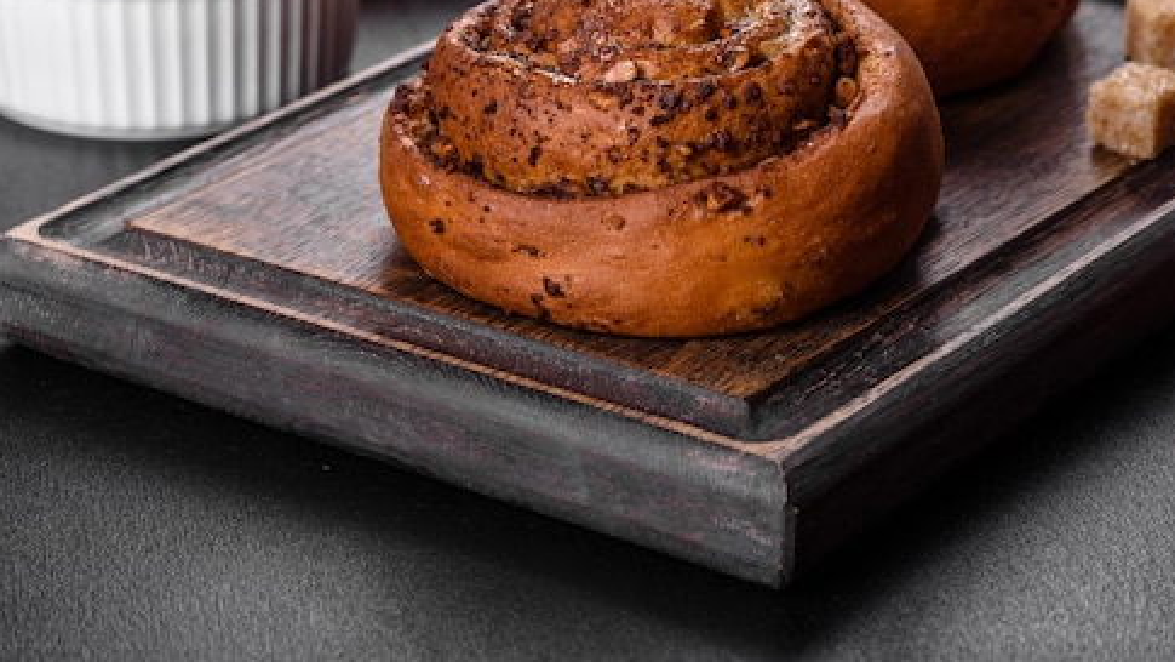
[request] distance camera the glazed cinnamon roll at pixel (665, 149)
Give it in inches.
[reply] 24.9in
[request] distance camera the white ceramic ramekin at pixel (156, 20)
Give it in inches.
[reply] 30.3in
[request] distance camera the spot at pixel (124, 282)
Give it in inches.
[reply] 26.0in
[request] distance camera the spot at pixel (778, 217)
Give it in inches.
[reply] 25.0in
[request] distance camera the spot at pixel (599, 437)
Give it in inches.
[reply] 24.1in
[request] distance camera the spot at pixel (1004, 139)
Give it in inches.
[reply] 28.3in
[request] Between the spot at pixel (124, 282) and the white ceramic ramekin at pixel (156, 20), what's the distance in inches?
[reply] 4.8in
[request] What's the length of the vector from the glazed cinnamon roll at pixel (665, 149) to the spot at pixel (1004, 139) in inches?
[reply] 4.4in
